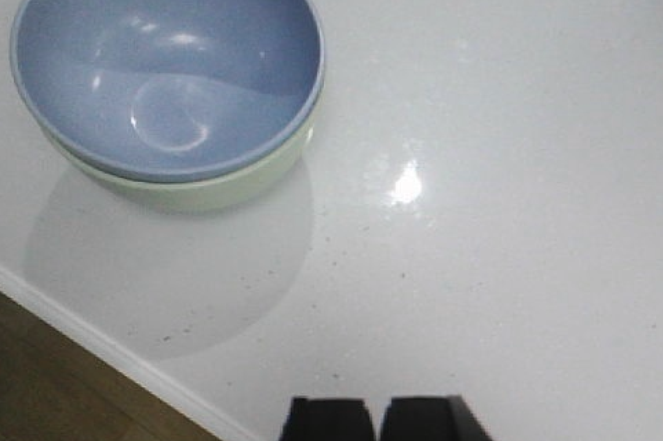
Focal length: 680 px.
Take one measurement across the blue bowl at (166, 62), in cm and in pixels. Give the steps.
Real size ≈ 13.1 cm
Edges: (14, 80), (323, 80)
Apparent size = 323 - 14 = 309 px
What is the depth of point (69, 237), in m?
0.34
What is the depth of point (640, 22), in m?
0.42
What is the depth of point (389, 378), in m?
0.32
